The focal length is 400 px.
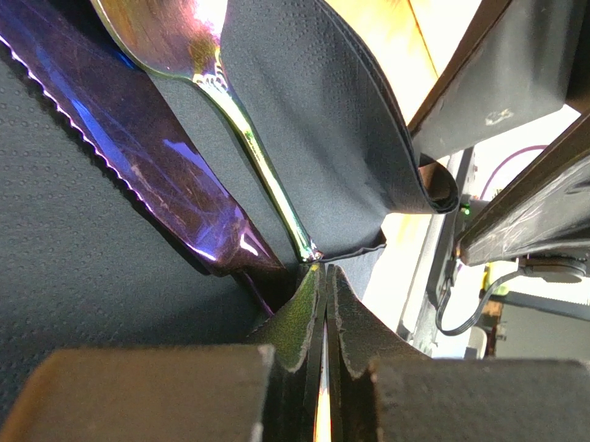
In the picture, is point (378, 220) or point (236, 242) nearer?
point (236, 242)

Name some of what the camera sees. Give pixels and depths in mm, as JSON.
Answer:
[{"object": "gold spoon", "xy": [164, 42], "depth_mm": 83}, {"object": "serrated blue knife", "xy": [145, 170], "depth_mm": 86}]

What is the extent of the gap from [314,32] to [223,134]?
0.052m

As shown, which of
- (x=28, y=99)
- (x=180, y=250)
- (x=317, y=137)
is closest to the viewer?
(x=28, y=99)

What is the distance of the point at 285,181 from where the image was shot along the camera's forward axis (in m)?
0.133

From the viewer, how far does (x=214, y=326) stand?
0.113m

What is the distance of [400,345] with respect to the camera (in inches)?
2.99

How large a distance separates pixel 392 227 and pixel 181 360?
0.748 feet

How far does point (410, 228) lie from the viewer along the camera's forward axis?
0.949 ft

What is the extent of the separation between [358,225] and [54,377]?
0.165 metres

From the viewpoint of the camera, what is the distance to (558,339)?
146.76 inches

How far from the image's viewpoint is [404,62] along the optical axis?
223 mm

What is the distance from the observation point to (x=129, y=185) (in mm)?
83

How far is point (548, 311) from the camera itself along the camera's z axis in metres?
3.812

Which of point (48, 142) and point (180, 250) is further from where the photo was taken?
point (180, 250)

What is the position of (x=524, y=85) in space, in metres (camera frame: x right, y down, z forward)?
(0.090, -0.054, 0.149)

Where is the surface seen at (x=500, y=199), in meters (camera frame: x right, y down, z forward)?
(0.062, -0.007, 0.116)

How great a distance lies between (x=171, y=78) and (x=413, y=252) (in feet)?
0.843
